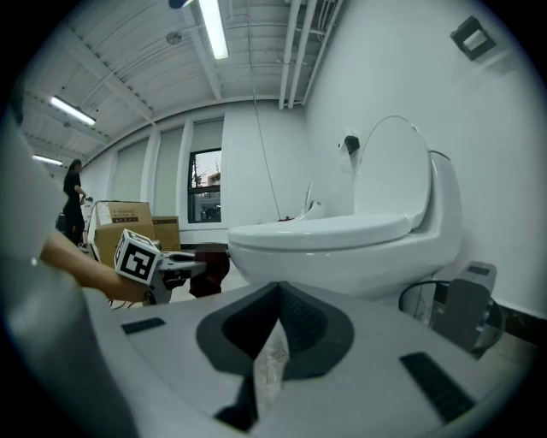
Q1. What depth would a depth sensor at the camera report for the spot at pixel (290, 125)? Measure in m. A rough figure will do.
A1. 2.1

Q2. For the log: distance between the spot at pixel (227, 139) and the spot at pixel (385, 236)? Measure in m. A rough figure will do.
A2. 2.6

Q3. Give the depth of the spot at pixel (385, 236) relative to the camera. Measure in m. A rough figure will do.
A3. 0.2

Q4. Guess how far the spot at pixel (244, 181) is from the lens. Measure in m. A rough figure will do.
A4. 2.1

